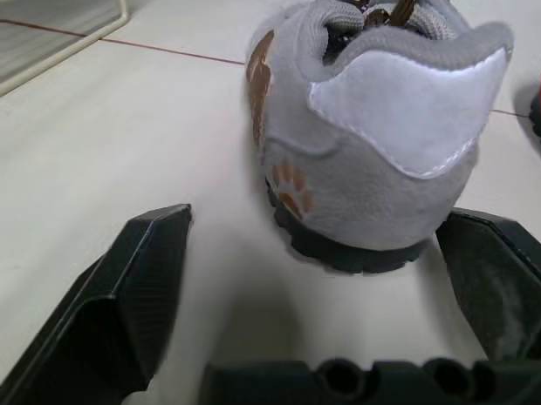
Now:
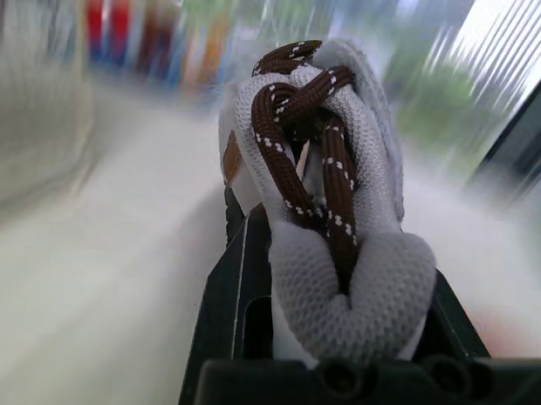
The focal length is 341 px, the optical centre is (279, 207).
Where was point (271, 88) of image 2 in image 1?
moved
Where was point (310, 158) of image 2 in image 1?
moved
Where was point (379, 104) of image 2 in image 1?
moved
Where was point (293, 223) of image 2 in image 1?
moved
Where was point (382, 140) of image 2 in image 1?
moved
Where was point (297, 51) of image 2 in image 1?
moved
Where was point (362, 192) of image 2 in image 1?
moved
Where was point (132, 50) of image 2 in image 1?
out of view
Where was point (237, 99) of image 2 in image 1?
moved
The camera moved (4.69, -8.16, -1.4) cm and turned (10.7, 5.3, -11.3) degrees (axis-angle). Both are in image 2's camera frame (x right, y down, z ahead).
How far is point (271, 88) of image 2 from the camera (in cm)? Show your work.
Same point in image 1: it moved, so can't triangulate
Depth by eye ≈ 7.1 cm
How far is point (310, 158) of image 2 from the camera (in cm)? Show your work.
Same point in image 1: it moved, so can't triangulate
Depth by eye ≈ 7.3 cm
